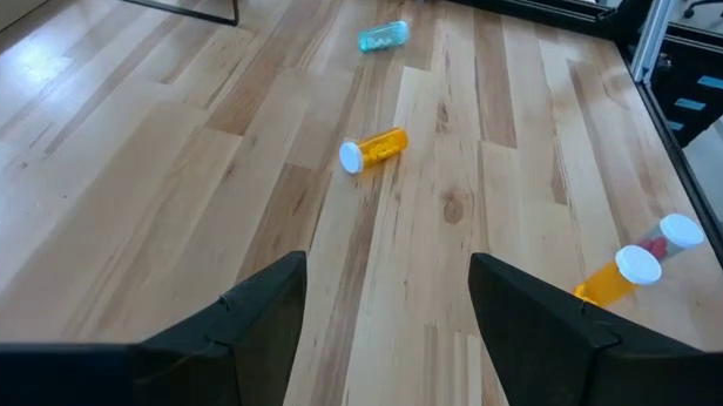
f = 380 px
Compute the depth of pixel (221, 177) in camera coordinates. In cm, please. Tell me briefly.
Somewhere near 31.6 cm.

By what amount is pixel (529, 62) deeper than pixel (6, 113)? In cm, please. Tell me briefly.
19.0 cm more distance.

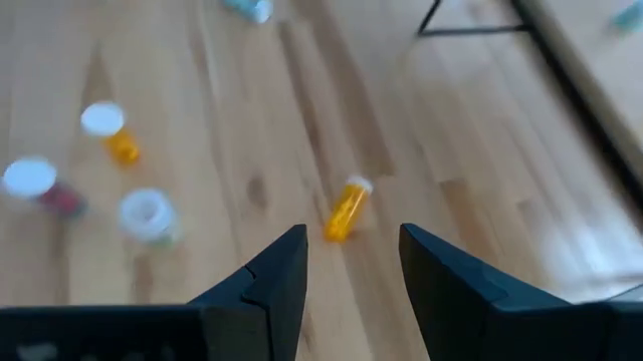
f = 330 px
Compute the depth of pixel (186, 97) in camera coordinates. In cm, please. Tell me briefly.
Somewhere near 33.6 cm.

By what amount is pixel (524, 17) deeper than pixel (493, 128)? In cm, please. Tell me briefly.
11.6 cm more distance.

